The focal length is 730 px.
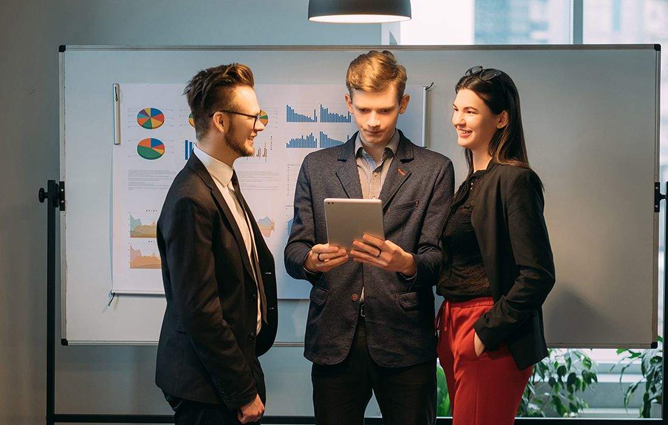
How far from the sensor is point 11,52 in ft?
11.7

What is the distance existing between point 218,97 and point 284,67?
108cm

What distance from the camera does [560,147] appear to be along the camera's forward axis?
122 inches

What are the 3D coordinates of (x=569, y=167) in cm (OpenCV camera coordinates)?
(100, -19, 310)

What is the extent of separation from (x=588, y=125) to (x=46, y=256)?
2.64 m

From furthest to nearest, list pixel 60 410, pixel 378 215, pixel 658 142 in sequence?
pixel 60 410
pixel 658 142
pixel 378 215

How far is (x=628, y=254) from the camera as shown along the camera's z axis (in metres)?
3.10

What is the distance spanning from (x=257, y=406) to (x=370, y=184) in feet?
2.80

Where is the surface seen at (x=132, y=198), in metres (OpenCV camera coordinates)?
(-0.86, -0.06, 3.14)

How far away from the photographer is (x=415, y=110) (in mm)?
3070

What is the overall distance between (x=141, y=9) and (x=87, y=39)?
0.31 metres

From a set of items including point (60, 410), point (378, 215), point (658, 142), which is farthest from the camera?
point (60, 410)

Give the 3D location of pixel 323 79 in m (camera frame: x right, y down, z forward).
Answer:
(-0.04, -0.57, 3.11)

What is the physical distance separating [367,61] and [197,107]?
646mm

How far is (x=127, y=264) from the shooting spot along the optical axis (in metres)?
3.15

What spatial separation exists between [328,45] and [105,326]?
1546mm

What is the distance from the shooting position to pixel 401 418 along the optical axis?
2.39 m

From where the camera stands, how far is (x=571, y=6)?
3.76 metres

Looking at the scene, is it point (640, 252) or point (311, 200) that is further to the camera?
point (640, 252)

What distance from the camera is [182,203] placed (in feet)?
6.21

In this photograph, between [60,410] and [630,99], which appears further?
[60,410]

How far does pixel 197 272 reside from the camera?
1.88m
